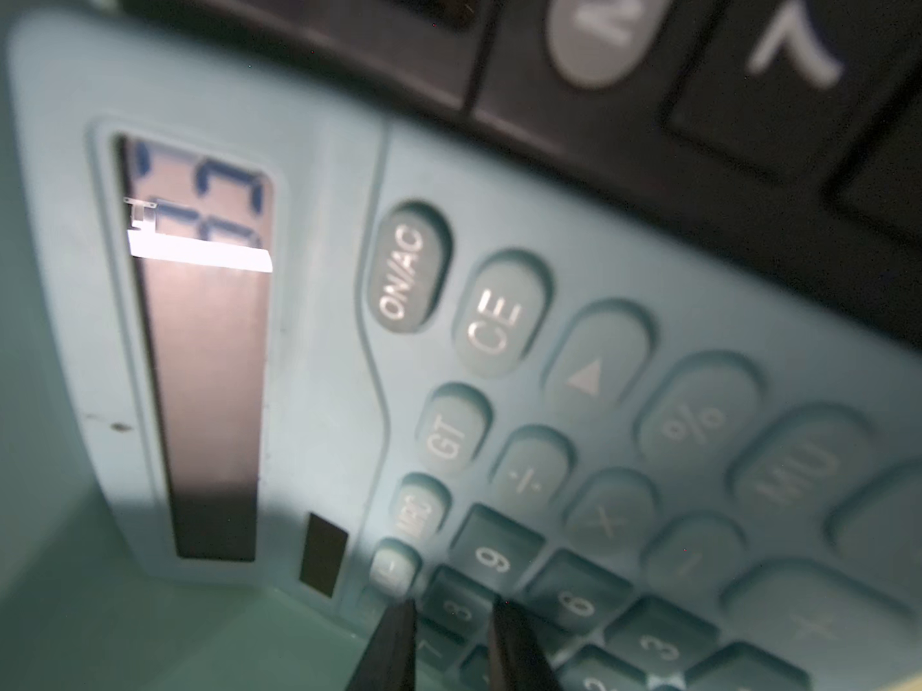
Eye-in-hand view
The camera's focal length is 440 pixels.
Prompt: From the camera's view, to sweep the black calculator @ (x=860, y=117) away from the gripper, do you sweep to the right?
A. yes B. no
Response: A

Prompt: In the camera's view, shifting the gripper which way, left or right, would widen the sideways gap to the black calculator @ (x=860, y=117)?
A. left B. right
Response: A

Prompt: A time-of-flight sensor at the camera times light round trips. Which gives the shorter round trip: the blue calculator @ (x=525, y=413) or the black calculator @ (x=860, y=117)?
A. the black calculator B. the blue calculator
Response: A

